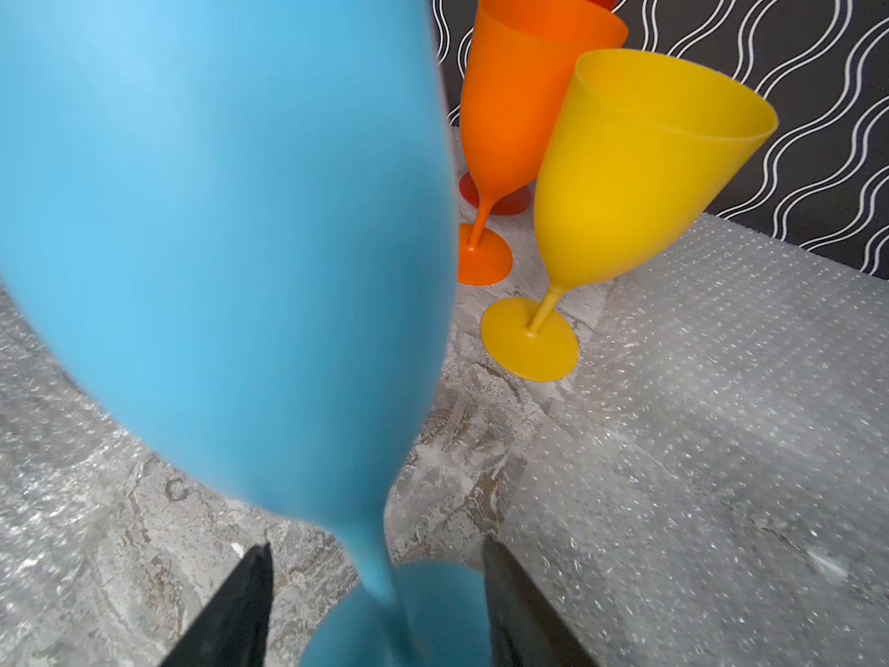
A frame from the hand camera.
What translation, sideways and vertical only, points the jaws at the yellow plastic goblet? Report lengths in centimeters.

10.5 centimeters right; 9.0 centimeters up

How far must the jaws travel forward to reach the level of the bubble wrap at (718, 490)? Report lengths in centimeters.

12.7 centimeters

With respect to the gripper, is the bubble wrap at (718, 490) located on the left or on the right?

Right

In gripper-forward terms, how far away is the yellow plastic goblet from the tips? Report lengths in centimeters.

11.0 centimeters

